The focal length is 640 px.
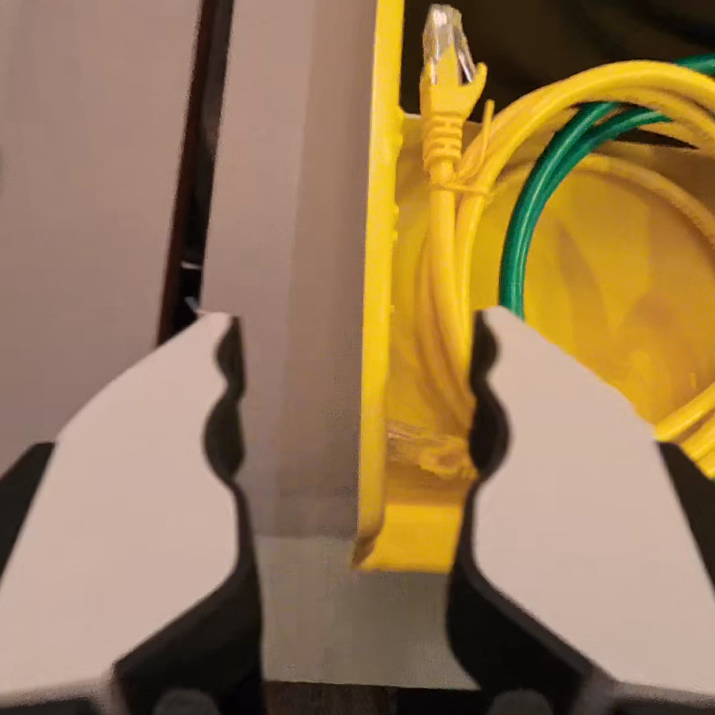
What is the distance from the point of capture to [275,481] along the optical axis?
20.7 centimetres

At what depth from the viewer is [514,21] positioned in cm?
17.8

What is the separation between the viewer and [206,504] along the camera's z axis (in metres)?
0.08

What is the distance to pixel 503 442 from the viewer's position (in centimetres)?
9.2

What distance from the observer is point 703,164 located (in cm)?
23.7

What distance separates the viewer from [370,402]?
0.13 meters
